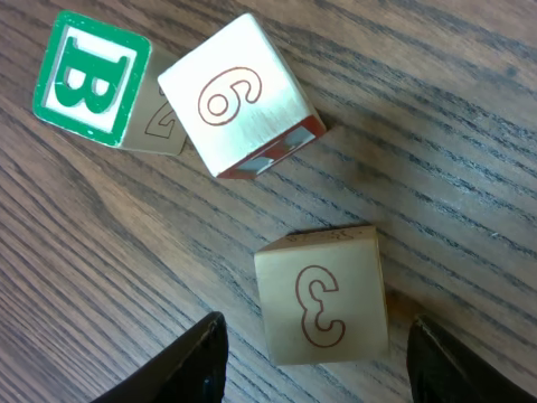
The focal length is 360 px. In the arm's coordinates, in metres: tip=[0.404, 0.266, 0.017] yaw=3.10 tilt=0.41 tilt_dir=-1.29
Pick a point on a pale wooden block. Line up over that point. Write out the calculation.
Pale wooden block: pixel (247, 116)
Going straight down, the gripper lands at: (314, 333)
Offset right in the picture ~ -0.016 m
Offset up in the picture ~ 0.055 m
Picture right, in the arm's axes = (cos(yaw), sin(yaw)) = (cos(3.10), sin(3.10)) = (-0.999, 0.042)
Picture up, in the arm's axes = (-sin(yaw), cos(yaw)) = (-0.042, -0.999)
Move = offset right * picture right + offset up * picture up = -0.016 * (-0.999, 0.042) + 0.055 * (-0.042, -0.999) = (0.014, -0.056) m
New position = tip + move = (0.404, 0.266) + (0.014, -0.056) = (0.418, 0.210) m
Length of the move = sqrt(0.014**2 + (-0.056)**2) = 0.058 m
Lined up before moving (within 0.02 m)? 0.058 >= 0.02, so no
